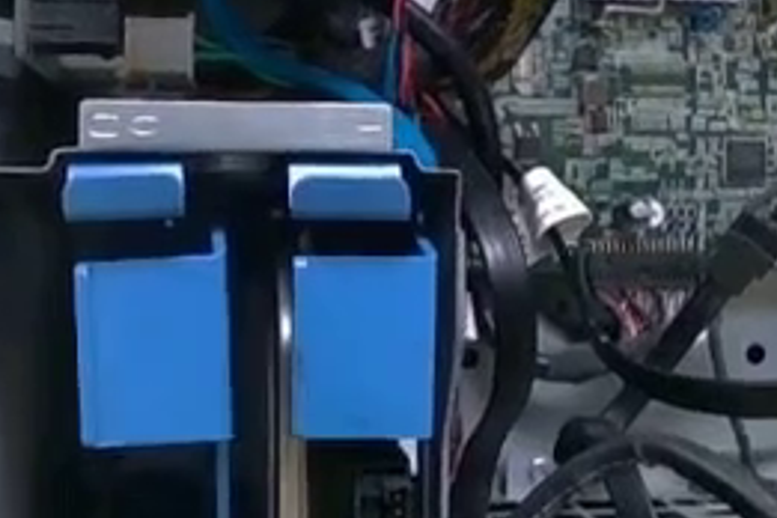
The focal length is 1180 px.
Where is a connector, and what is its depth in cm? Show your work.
Position in the image: (558, 212)
Edges: (521, 182), (576, 236)
Size in the image = sqrt((576 - 521)^2 + (236 - 182)^2) = 77 px
Actual size: about 1.5 cm
Depth = focal length * actual size / size in the image = 1180 * 1.5 / 77 = 23.0 cm
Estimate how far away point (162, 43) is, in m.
0.21
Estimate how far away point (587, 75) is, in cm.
30.8
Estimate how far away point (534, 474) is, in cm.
31.3
